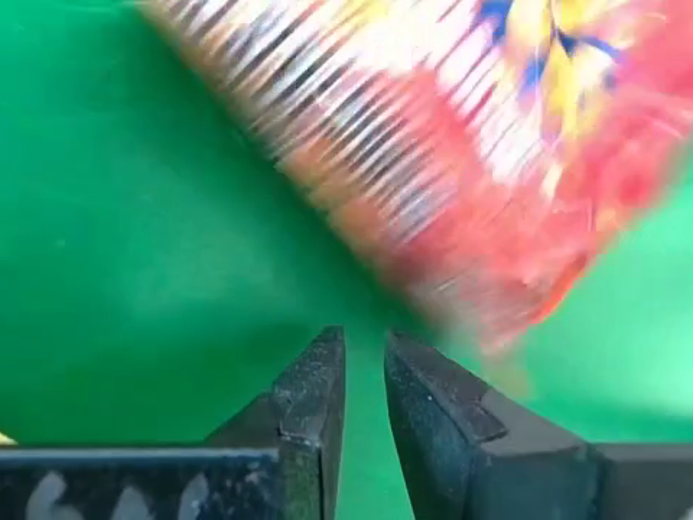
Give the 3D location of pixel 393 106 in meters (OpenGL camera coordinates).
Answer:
(0.009, 0.031, -0.095)

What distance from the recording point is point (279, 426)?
0.202 ft

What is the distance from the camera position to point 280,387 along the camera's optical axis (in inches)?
2.88

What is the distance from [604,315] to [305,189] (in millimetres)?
110

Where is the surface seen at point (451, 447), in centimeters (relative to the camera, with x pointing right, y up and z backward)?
(1.5, -2.6, -6.6)

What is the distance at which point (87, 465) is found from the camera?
3.4 centimetres

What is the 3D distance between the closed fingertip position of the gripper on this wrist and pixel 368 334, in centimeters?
0.3

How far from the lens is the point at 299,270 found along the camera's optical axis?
10.2cm

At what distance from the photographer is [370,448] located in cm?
11.1

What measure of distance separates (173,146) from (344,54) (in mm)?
37

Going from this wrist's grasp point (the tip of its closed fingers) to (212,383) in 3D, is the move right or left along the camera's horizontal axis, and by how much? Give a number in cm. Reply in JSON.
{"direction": "left", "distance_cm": 3.0}

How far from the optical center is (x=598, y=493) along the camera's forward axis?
0.122 feet

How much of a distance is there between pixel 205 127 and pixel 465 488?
0.252 ft

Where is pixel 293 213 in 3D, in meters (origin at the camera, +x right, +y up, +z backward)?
(-0.012, 0.010, -0.102)

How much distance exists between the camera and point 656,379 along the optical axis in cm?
17.1

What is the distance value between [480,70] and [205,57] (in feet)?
0.18

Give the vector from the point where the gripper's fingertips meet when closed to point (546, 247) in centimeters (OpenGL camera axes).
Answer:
(4.5, 2.3, -0.8)

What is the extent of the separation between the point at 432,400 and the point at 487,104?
0.213 feet

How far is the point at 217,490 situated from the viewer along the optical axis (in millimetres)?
35

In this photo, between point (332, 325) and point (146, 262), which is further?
point (332, 325)

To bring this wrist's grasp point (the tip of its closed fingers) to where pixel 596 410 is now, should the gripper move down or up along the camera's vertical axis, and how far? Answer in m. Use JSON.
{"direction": "down", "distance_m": 0.029}

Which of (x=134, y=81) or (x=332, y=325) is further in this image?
(x=332, y=325)

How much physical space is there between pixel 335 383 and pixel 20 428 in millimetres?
51

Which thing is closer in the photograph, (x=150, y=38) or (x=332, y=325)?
(x=150, y=38)

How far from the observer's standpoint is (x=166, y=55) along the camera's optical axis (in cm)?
8.7
